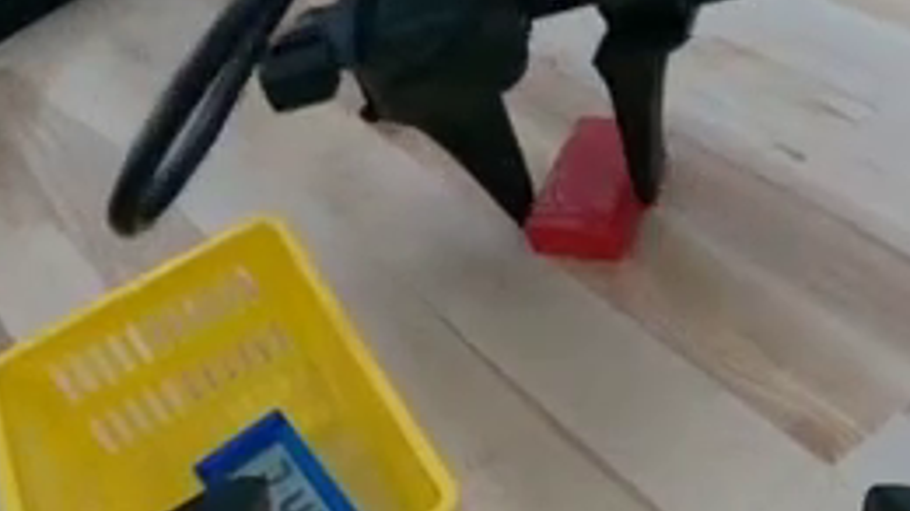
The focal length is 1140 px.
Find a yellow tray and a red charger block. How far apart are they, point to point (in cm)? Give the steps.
Yellow tray: pixel (218, 344), depth ≈ 40.0 cm
Red charger block: pixel (582, 225), depth ≈ 40.6 cm
Gap in the image plane ≈ 13.5 cm
Depth gap = 40.6 - 40.0 = 0.6 cm
Straight-line distance = √(gap in the image plane² + depth gap²) = √(13.5² + 0.6²) = 13.5 cm
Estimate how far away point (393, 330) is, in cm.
42.0
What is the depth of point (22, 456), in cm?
35.3
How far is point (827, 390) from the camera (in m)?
0.349
